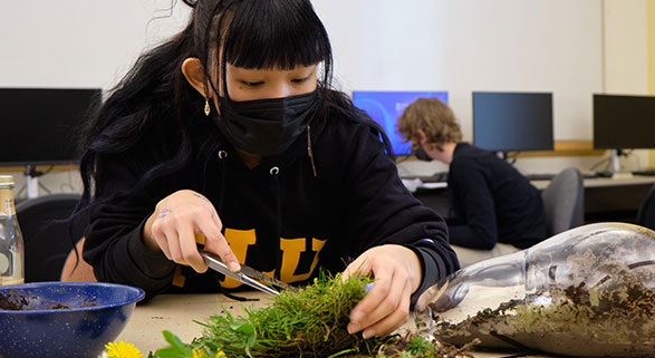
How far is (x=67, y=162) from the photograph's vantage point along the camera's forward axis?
314cm

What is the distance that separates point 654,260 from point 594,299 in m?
0.08

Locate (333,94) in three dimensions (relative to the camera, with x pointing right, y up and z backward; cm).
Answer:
(1, 16, -130)

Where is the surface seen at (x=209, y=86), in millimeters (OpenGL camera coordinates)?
(-196, 154, -1150)

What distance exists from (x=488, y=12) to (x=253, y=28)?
3.65m

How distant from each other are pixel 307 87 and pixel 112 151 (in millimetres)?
358

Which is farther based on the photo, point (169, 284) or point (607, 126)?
point (607, 126)

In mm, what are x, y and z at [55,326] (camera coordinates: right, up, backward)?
(-288, -156, -738)

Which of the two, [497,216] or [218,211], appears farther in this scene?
[497,216]

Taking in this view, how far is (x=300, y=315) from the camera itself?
78 cm

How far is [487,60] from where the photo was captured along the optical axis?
4.41 meters

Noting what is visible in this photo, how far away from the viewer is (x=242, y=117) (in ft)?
3.65

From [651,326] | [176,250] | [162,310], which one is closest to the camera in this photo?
[651,326]

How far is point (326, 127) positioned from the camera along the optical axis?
128 centimetres

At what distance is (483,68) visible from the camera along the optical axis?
14.4 ft

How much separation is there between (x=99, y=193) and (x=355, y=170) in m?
0.46

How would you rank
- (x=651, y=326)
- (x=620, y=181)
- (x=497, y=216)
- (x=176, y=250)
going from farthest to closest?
(x=620, y=181) → (x=497, y=216) → (x=176, y=250) → (x=651, y=326)

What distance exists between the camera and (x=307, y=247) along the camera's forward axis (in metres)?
1.27

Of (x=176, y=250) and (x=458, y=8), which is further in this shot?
(x=458, y=8)

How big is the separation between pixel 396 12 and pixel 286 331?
358cm

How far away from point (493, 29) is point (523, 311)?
391cm

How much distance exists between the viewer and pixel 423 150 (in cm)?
359

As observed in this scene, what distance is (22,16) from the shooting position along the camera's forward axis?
3235 millimetres
